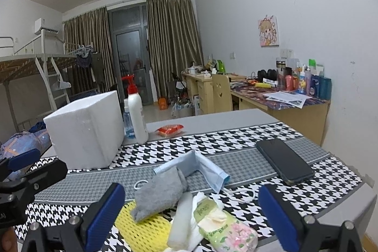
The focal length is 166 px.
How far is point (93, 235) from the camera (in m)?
0.06
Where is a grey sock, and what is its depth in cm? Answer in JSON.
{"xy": [161, 196], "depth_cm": 23.3}
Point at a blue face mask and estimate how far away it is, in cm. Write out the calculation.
Position in the image: (204, 169)
Edge pixels: (170, 161), (229, 178)
Apparent size = √((229 - 170)² + (178 - 161)²) = 61 px
Physical size ≈ 11.0 cm
Distance from the camera = focal length × physical size / apparent size = 166 × 11.0 / 61 = 29.9 cm
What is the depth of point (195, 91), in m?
2.71
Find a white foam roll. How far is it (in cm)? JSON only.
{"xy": [181, 220], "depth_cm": 20.8}
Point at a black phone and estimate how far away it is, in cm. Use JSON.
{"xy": [284, 161], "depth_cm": 30.7}
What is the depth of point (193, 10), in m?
3.11
